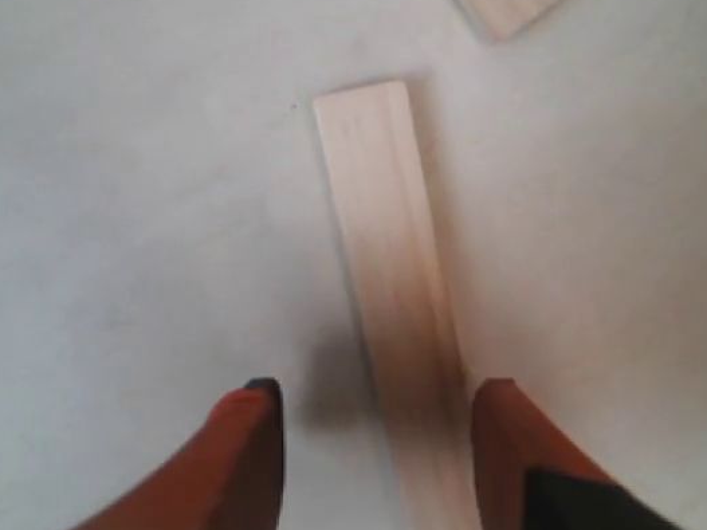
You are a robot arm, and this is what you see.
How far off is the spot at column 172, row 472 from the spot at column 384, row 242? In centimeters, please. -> 6.2cm.
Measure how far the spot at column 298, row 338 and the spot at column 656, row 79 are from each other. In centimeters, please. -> 8.8cm.
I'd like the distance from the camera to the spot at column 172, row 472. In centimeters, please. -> 8.5cm.
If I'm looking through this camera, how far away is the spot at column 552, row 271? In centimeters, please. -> 13.4cm.
